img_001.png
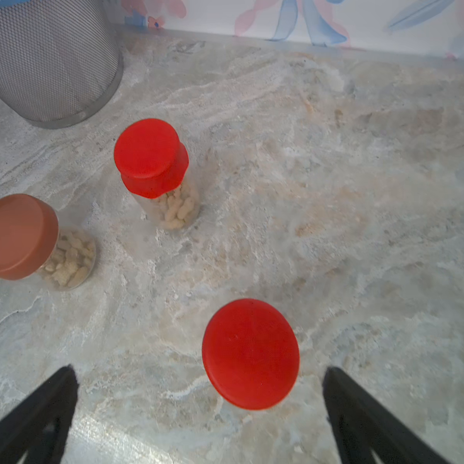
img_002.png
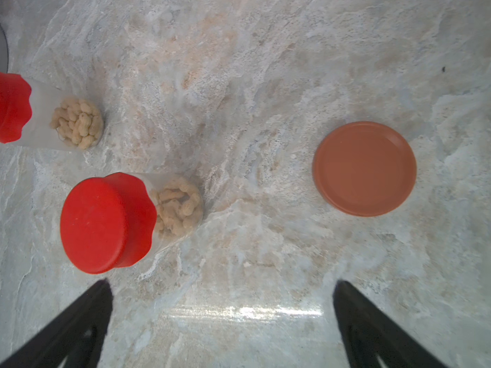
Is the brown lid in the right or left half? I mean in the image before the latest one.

Left.

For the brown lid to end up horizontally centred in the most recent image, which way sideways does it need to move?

Left.

